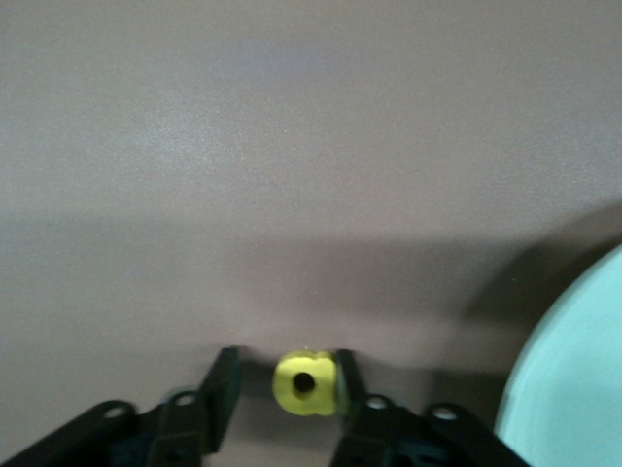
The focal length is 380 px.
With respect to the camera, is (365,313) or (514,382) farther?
(365,313)

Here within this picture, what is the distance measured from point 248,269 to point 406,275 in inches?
2.55

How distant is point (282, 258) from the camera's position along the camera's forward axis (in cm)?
15.5

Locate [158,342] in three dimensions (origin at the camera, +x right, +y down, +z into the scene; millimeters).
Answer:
(-67, 47, 163)

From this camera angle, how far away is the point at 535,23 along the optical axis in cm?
14.0

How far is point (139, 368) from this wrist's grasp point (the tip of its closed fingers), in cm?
6.6

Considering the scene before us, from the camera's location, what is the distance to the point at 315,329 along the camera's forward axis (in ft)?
0.513

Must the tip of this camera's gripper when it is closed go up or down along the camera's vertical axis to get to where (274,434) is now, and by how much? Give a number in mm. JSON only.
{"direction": "down", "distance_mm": 26}

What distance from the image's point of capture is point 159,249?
0.160 metres

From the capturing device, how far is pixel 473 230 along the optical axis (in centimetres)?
14.7

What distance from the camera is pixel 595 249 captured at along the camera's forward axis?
0.469 feet

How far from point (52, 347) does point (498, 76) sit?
0.721 feet

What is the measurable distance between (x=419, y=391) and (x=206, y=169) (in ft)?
0.415

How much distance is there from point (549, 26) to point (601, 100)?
34 mm

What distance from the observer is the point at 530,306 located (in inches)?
5.77

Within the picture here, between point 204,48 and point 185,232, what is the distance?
0.248 feet

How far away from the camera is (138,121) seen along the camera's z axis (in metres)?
0.156

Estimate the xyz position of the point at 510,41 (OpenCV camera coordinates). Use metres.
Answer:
(0.075, -0.074, 0.142)

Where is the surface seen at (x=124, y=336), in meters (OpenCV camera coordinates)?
(-0.083, 0.044, 0.164)

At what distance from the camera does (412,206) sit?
0.490 ft

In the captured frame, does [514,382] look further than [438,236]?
No

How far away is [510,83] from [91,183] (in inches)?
6.89

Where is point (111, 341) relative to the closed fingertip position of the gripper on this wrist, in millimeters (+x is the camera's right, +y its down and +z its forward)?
(-78, -13, 1)

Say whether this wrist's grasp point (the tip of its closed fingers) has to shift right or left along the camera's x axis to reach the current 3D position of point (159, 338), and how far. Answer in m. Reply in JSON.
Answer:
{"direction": "left", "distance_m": 0.056}
